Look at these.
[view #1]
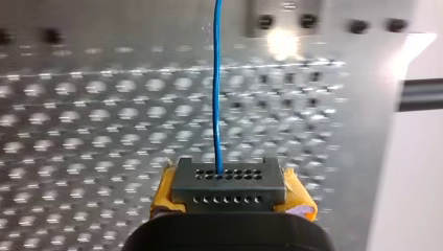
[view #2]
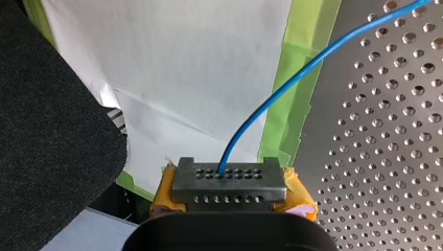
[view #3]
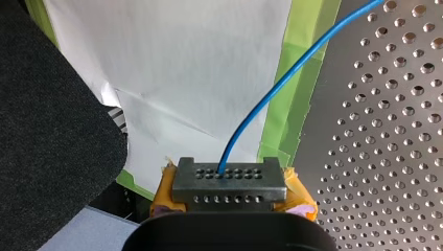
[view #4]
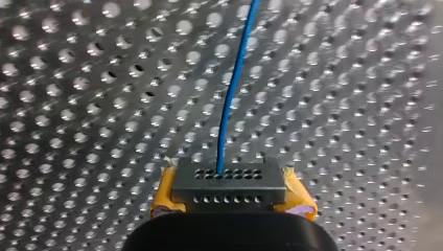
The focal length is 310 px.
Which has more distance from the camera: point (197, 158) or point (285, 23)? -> Point (197, 158)
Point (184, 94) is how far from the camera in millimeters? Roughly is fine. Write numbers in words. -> Two hundred twenty-five millimetres
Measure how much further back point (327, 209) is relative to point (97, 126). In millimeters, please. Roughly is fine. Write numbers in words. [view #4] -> Fifty-five millimetres
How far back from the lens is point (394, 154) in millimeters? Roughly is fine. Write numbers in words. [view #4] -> Two hundred sixty-four millimetres
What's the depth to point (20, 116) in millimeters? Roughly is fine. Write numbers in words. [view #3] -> Four hundred fifty-four millimetres
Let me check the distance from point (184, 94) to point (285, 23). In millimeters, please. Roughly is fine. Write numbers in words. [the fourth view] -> Eighty-three millimetres
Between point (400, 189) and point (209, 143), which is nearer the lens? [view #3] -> Point (400, 189)
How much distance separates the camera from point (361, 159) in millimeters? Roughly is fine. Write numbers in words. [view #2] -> Three hundred nineteen millimetres
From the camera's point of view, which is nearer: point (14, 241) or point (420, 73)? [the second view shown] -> Point (420, 73)
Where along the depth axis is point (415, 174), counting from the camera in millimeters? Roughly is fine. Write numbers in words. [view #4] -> Two hundred seventy-three millimetres
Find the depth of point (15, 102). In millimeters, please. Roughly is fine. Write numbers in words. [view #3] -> Four hundred fifty-four millimetres
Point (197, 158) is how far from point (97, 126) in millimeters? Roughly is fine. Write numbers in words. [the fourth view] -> Seventy-nine millimetres
